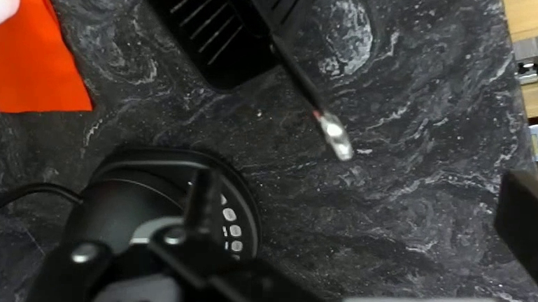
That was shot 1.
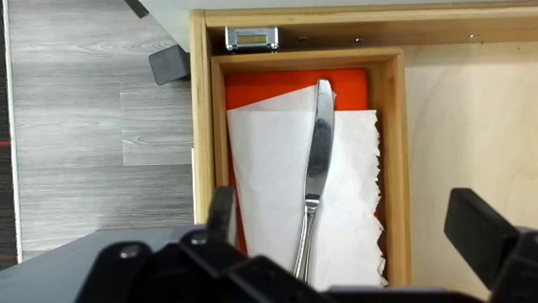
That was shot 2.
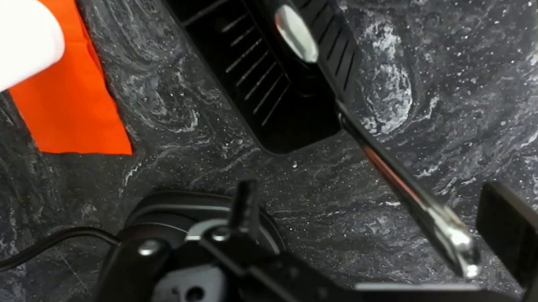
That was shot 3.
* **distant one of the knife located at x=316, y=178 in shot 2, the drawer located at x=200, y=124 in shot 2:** the knife
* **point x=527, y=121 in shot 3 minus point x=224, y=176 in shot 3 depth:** -0.121 metres
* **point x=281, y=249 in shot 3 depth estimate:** 0.428 metres
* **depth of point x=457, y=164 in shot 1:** 0.428 metres
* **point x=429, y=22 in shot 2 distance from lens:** 0.292 metres
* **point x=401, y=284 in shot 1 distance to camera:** 0.529 metres
